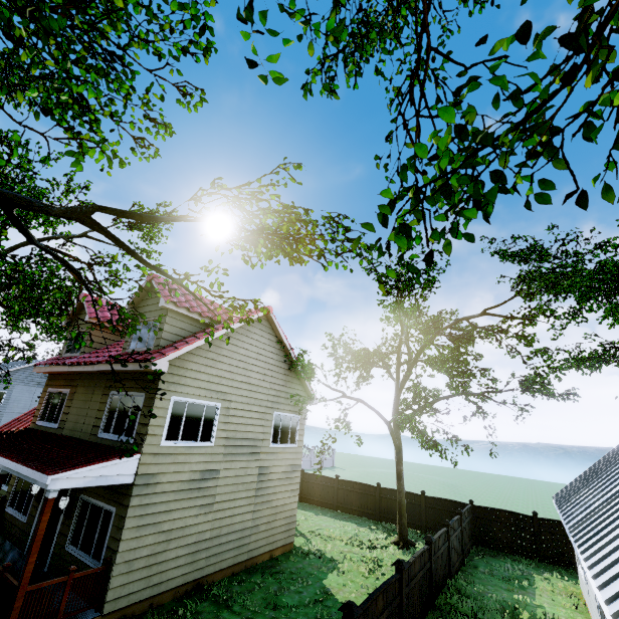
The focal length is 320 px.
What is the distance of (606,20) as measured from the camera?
1.84m

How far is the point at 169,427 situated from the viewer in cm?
947

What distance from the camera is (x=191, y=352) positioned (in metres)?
10.3

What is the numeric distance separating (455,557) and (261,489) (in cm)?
818

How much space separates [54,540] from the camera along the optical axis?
368 inches

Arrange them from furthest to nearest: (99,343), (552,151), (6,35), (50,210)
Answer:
(99,343) → (50,210) → (6,35) → (552,151)

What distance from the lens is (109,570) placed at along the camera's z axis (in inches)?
307

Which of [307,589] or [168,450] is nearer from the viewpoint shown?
[168,450]

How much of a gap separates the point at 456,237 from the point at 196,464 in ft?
33.5

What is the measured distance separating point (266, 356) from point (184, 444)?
4.77 m

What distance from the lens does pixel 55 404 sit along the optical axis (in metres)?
12.4

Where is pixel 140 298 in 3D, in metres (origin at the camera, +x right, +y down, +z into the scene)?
(-6.03, -0.37, 11.39)

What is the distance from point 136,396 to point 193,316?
3020 mm

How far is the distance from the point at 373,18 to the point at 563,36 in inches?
348

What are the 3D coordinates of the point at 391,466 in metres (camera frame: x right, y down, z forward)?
(14.86, 28.61, 58.18)

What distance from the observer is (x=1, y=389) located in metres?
34.5

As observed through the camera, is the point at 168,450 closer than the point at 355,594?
Yes

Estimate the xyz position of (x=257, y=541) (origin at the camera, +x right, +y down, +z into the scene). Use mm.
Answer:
(-1934, 8653, 11868)

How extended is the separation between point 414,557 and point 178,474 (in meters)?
6.99

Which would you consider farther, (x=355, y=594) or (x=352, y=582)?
(x=352, y=582)

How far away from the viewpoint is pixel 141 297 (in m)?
11.4

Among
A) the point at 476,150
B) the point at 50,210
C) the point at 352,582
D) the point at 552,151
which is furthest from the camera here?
the point at 352,582

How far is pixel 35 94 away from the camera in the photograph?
4019 millimetres
